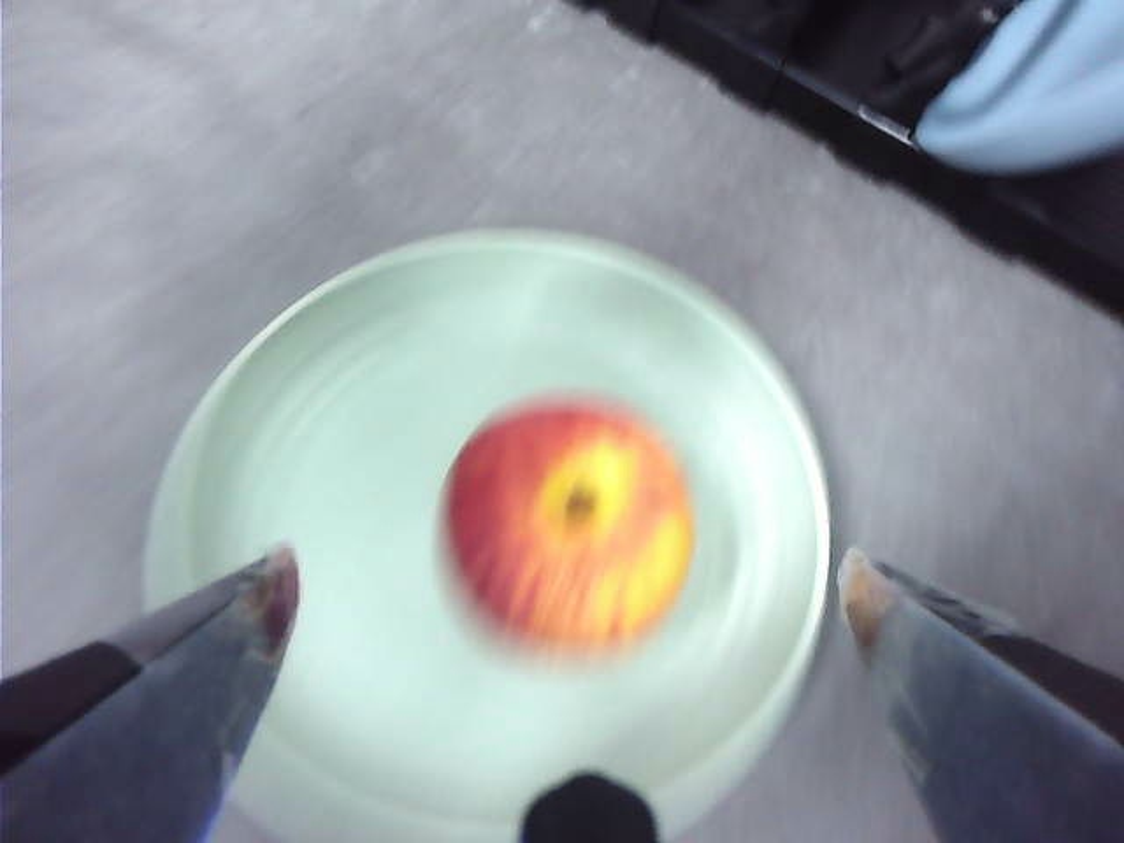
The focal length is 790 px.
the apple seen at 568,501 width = 6.1 cm.
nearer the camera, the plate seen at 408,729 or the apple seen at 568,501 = The apple.
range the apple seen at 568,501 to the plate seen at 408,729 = 9.7 cm.
